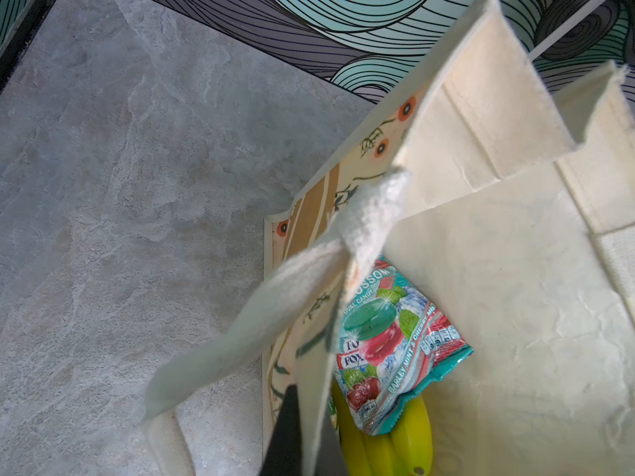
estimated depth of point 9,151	26.7 cm
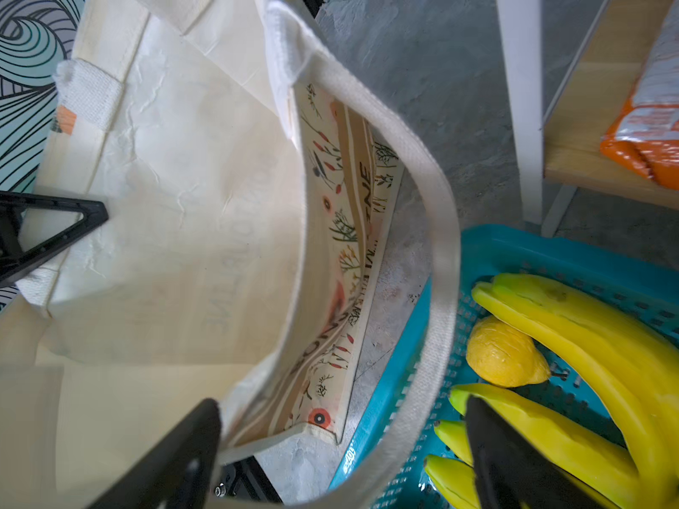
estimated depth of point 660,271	15.8 cm
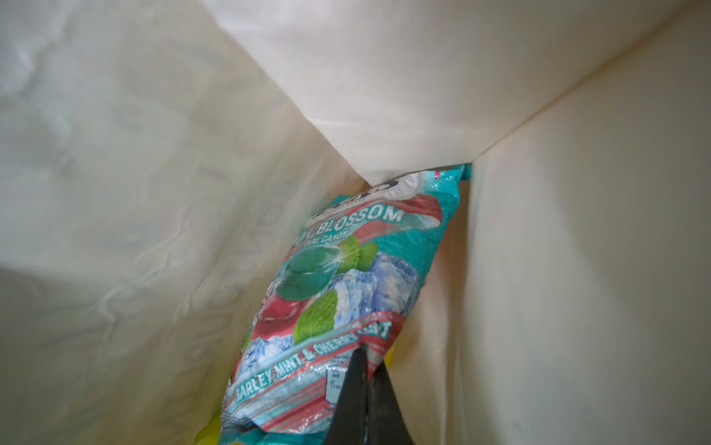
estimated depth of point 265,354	10.8 cm
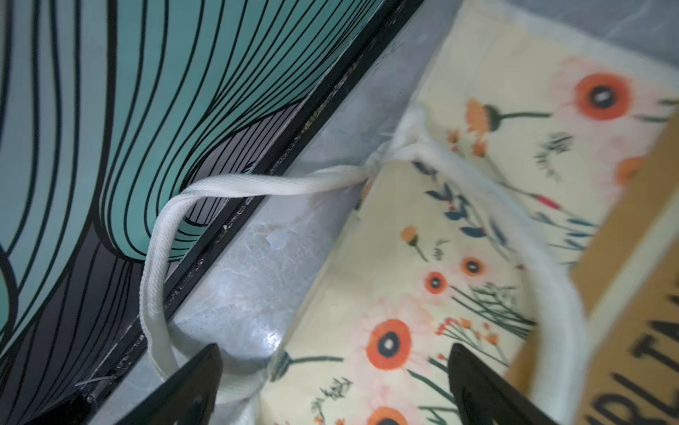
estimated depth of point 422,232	15.0 cm
